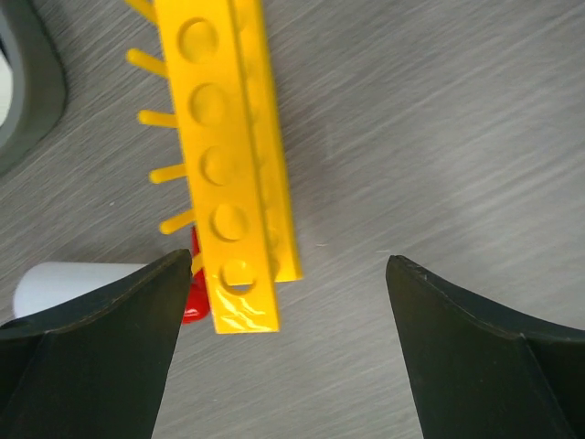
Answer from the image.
The z-distance from the camera to the spot at x=404, y=404 is 308 mm.
The z-distance from the camera to the spot at x=343, y=66 is 257 mm.
The z-distance from the camera to the spot at x=449, y=226 is 270 mm.
The z-distance from the camera to the spot at x=79, y=311 is 82 mm.
The z-distance from the camera to the spot at x=530, y=221 is 261 mm.
